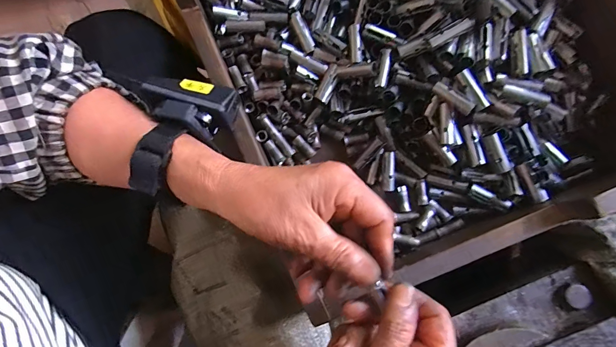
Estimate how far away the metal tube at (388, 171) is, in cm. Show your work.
Endpoints: (388, 151), (388, 192)
Physical span ≈ 3.9 cm
Apparent span = 192 - 151 = 41 px
Focal length ≈ 350 px
Depth = focal length × physical span / apparent span = 350 × 3.9 / 41 = 33.3 cm
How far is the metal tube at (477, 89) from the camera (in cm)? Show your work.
Endpoints: (463, 69), (486, 108)
Physical span ≈ 3.8 cm
Apparent span = √((486 - 463)² + (108 - 69)²) = 45 px
Depth = focal length × physical span / apparent span = 350 × 3.8 / 45 = 29.6 cm
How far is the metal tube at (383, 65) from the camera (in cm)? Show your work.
Endpoints: (388, 48), (380, 88)
Physical span ≈ 3.7 cm
Apparent span = √((388 - 380)² + (88 - 48)²) = 41 px
Depth = focal length × physical span / apparent span = 350 × 3.7 / 41 = 31.6 cm
